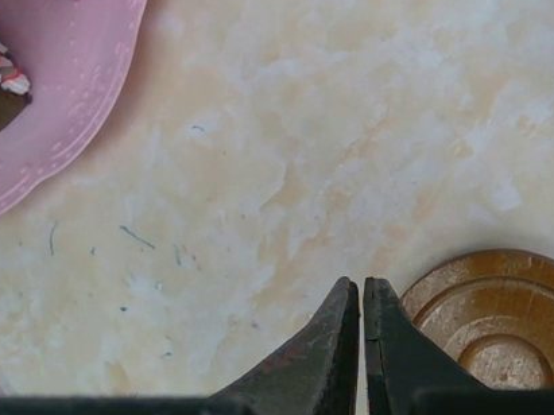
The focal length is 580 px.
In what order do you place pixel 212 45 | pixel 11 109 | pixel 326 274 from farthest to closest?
pixel 11 109 → pixel 212 45 → pixel 326 274

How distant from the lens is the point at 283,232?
281 mm

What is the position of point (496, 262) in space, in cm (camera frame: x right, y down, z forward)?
(9.0, 2.2, 22.8)

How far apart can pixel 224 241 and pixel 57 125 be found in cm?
11.2

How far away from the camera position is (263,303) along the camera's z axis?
0.287 meters

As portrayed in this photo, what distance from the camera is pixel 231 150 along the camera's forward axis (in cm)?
29.2

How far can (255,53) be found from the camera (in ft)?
0.936

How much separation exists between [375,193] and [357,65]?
0.193 feet

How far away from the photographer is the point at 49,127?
332 millimetres

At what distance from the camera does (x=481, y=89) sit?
0.781 ft

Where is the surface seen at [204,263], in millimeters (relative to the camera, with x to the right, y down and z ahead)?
(-35, 28, 300)

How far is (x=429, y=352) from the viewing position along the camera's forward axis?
3.59 inches

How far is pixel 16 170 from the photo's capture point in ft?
1.102

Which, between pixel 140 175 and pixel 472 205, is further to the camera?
pixel 140 175

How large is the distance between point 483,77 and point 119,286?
8.36 inches

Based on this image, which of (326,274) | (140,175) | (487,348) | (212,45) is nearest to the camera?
(487,348)

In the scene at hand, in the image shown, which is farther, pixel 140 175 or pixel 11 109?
pixel 11 109

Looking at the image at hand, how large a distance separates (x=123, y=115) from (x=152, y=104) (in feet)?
0.062

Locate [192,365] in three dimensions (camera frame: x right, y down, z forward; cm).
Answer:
(-4.1, 8.0, 30.5)

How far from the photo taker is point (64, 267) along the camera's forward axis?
0.339m

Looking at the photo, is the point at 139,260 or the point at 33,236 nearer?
the point at 139,260

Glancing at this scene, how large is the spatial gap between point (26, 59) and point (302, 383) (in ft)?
1.017

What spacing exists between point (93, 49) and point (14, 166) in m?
0.077
